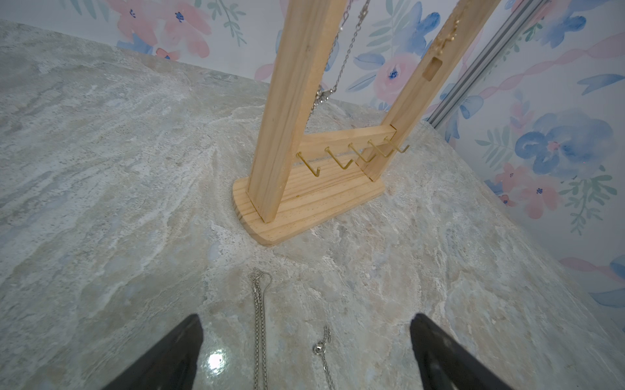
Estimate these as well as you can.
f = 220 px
The spot at pixel (x=288, y=71) sits 15 centimeters from the camera.
In the real scene, the spot at pixel (x=186, y=71) and the spot at pixel (x=288, y=71) are separated by 33 centimeters, point to point.
The segment joining the spot at pixel (x=127, y=322) and the spot at pixel (x=246, y=101) has a length of 34 centimeters.
When the spot at pixel (x=127, y=322) and the spot at pixel (x=246, y=101) are compared by distance to the camera, the closer is the spot at pixel (x=127, y=322).
Looking through the camera, the spot at pixel (x=356, y=322) is about 22 centimeters away.
From where the picture was taken, the spot at pixel (x=210, y=284) is about 19 centimeters away.
